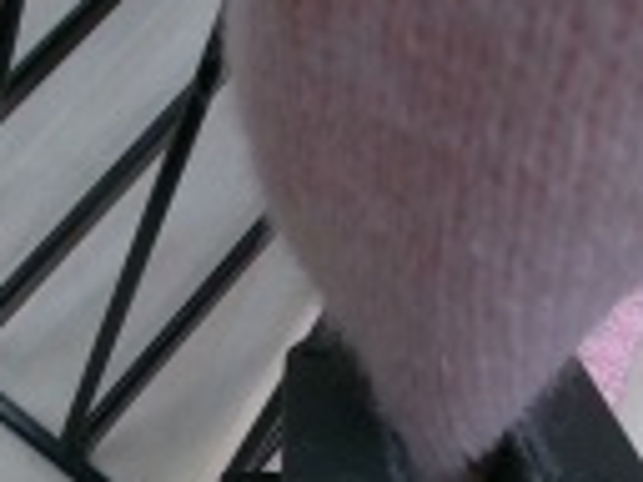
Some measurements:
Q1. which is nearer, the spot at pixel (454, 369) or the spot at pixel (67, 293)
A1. Of the spot at pixel (454, 369) and the spot at pixel (67, 293), the lower depth value goes to the spot at pixel (454, 369).

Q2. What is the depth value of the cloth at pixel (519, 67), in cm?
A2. The range from the camera to the cloth at pixel (519, 67) is 6.7 centimeters.

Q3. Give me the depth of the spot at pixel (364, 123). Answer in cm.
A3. From the lens, the spot at pixel (364, 123) is about 7.4 centimeters away.

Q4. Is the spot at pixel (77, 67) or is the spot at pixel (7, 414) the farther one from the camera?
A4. Ranking the spot at pixel (77, 67) and the spot at pixel (7, 414) by depth, the farther comes out as the spot at pixel (77, 67).

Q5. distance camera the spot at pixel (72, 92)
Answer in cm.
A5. Relative to the camera, the spot at pixel (72, 92) sits at a depth of 25.1 centimeters.

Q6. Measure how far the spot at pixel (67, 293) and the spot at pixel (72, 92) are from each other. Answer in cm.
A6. The distance separating the spot at pixel (67, 293) and the spot at pixel (72, 92) is roughly 4.8 centimeters.

